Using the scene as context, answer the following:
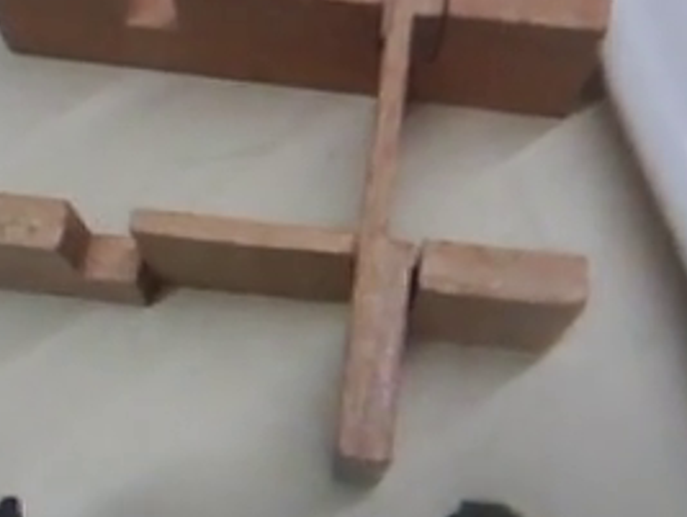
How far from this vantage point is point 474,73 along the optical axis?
0.154 m

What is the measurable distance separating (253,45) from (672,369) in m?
0.064

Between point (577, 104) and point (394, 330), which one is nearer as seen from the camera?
point (394, 330)

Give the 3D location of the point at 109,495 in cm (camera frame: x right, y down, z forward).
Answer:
(-2.8, 2.9, 15.0)

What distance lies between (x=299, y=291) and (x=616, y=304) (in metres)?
0.038

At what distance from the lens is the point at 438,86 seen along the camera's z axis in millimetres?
159

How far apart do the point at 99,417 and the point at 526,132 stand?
0.064 m

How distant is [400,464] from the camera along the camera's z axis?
15.1 centimetres

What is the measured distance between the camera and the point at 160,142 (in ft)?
0.537

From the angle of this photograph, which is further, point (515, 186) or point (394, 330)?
point (515, 186)

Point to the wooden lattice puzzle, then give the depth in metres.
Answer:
[387,163], 0.141 metres

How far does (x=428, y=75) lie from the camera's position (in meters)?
0.157

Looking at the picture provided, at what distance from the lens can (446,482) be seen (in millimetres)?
150

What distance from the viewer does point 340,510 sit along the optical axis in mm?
150

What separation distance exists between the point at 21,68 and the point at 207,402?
2.05 inches

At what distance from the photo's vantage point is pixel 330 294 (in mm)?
153

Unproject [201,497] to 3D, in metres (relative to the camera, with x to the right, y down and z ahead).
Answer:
(-0.017, 0.029, 0.150)
